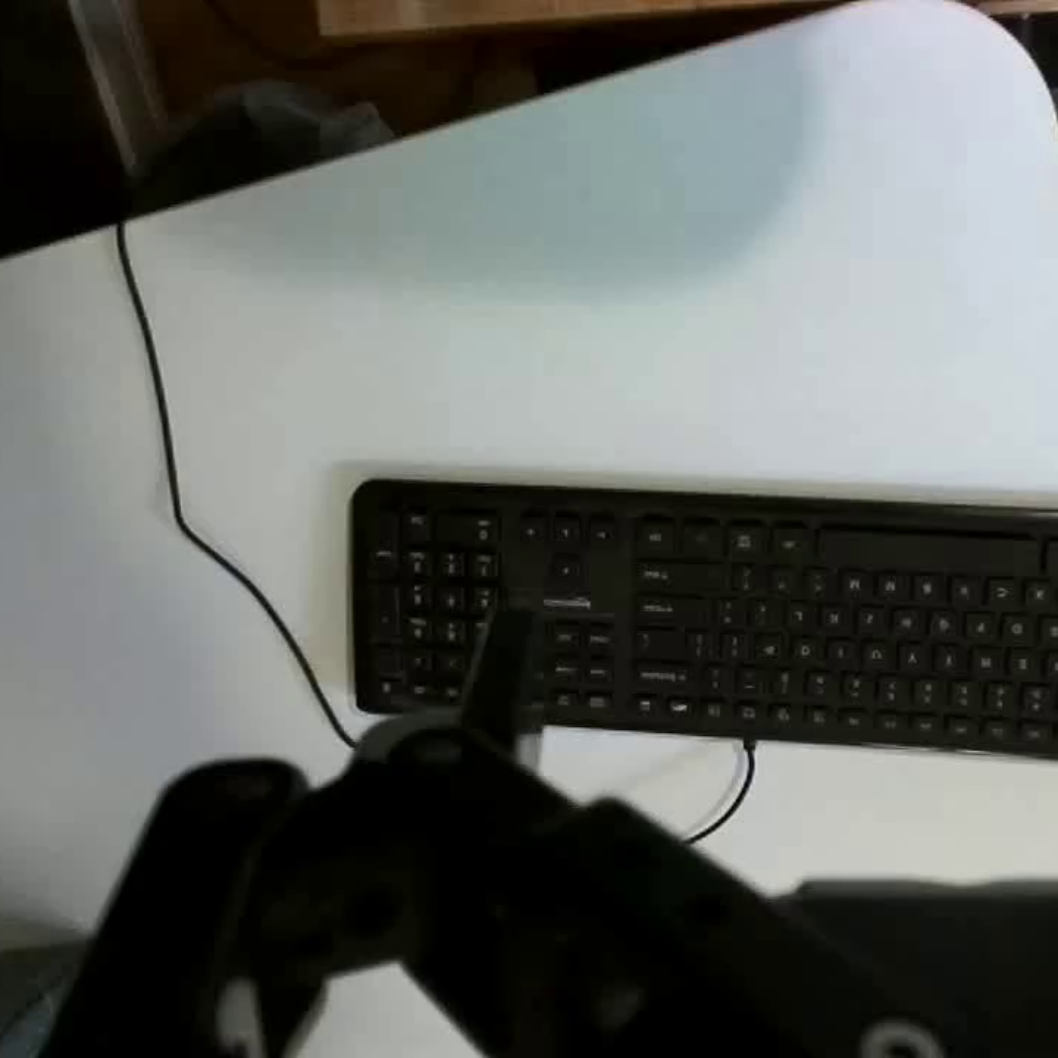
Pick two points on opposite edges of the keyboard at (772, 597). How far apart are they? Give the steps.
Physical size ≈ 13.4 cm
Endpoints: (765, 738), (777, 499)
Apparent size = sqrt((777 - 765)^2 + (738 - 499)^2) = 239 px
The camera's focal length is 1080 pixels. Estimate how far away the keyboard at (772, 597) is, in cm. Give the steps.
Distance from the camera = focal length * physical size / apparent size = 1080 * 13.4 / 239 = 60.6 cm
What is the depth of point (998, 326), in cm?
54.4
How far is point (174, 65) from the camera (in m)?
1.165
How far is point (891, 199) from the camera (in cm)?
53.4
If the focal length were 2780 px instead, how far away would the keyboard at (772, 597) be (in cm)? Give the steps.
Distance from the camera = focal length * physical size / apparent size = 2780 * 13.4 / 239 = 155.9 cm
